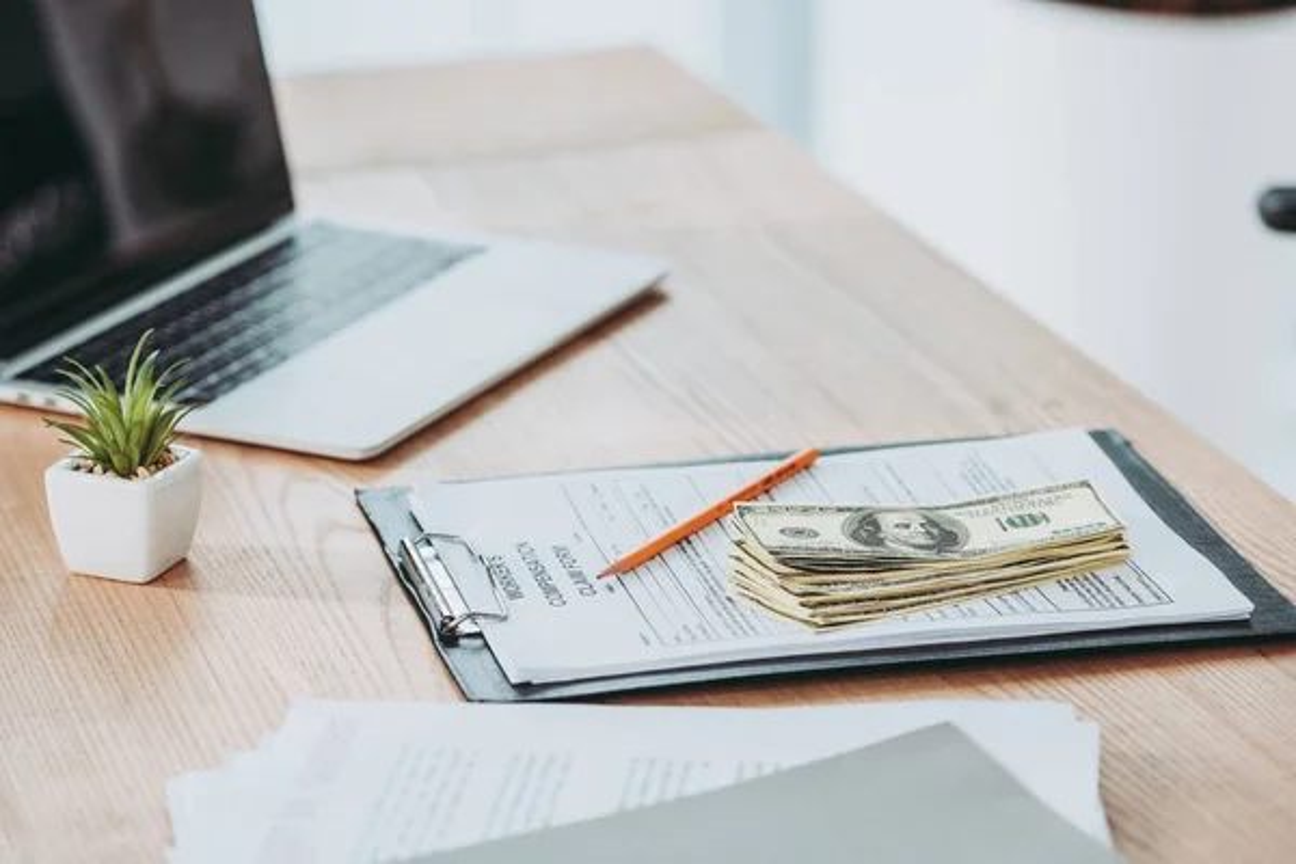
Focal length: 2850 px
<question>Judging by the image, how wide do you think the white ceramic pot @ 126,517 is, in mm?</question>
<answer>about 54 mm</answer>
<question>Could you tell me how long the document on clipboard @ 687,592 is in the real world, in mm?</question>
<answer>about 293 mm</answer>
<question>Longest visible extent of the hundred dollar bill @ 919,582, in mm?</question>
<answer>about 143 mm</answer>
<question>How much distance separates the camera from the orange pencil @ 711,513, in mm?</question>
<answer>about 1105 mm</answer>
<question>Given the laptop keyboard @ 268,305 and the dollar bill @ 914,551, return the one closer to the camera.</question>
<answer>the dollar bill</answer>
